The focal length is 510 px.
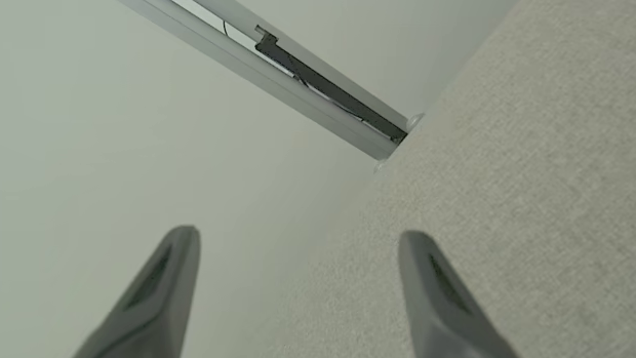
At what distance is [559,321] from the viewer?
19.6 cm

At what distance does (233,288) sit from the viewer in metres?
0.859

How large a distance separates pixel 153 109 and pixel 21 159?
223 mm

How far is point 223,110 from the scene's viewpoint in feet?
2.384

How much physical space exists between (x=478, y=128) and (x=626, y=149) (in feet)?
0.393

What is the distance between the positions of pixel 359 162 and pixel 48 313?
0.610 meters

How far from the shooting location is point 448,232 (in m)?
0.289

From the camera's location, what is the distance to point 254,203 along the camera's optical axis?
0.792 m

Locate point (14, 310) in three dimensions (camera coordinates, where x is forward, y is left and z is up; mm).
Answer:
(851, 537, -232)

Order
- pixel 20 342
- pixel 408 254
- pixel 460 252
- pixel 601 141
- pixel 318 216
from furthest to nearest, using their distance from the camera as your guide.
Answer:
1. pixel 20 342
2. pixel 318 216
3. pixel 460 252
4. pixel 601 141
5. pixel 408 254

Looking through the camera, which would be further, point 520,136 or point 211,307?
point 211,307

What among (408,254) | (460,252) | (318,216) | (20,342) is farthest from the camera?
(20,342)

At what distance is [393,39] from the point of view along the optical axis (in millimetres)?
701

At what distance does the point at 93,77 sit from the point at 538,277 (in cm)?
65.5

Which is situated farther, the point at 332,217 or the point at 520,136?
the point at 332,217

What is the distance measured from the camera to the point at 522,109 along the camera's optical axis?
296mm

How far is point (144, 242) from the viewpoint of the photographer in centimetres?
80.8

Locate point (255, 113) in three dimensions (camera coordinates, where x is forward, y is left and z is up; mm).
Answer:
(731, 90, 95)

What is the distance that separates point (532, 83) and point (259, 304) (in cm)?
67.2

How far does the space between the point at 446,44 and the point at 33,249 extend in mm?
720

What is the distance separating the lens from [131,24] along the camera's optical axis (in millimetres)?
670

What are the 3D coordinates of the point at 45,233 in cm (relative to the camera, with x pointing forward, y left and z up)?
(79.3, 44.2, -8.8)

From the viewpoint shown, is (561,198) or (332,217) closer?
(561,198)
